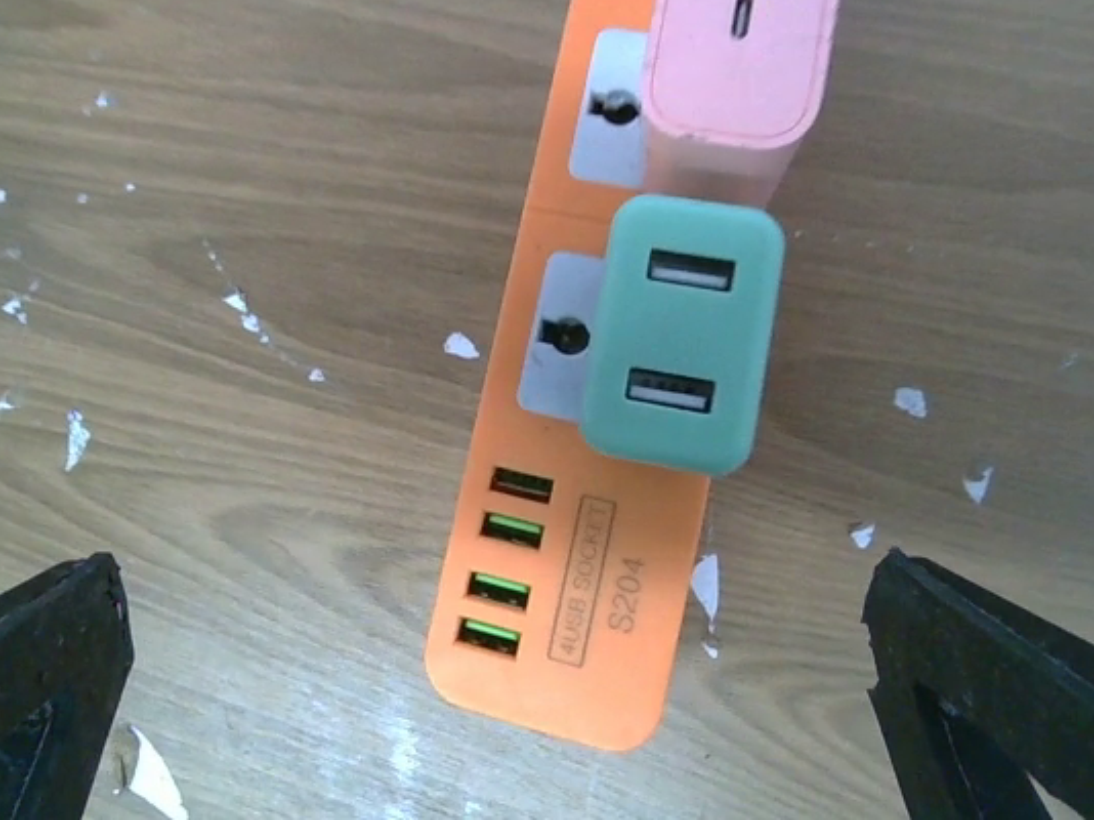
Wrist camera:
Which direction would be a mistaken instruction for sliding from the orange power strip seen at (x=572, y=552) over to the pink charger seen at (x=740, y=42) in this image, right or left?
left

If this photo were printed on clear film and viewed from the front, would the pink charger seen at (x=740, y=42) be on the right or left of the orange power strip?
right

